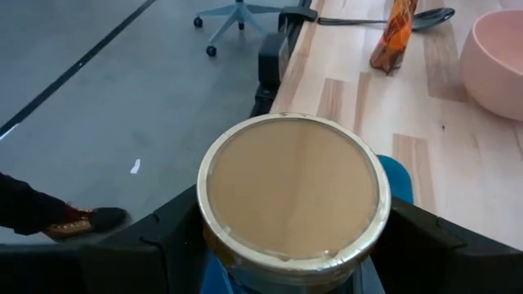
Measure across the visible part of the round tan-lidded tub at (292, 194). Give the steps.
Real span: about 5.5 cm
Opposite edges: (198, 203), (391, 203)
Span in the image = 391 - 198 = 193 px
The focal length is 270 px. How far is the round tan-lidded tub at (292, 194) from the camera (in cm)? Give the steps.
Depth = focal length * real span / span in the image = 270 * 5.5 / 193 = 7.7 cm
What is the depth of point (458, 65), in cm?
36.8
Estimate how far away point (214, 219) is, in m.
0.07
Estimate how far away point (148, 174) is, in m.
1.25
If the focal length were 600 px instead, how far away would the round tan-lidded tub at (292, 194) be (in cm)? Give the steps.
Depth = focal length * real span / span in the image = 600 * 5.5 / 193 = 17.1 cm
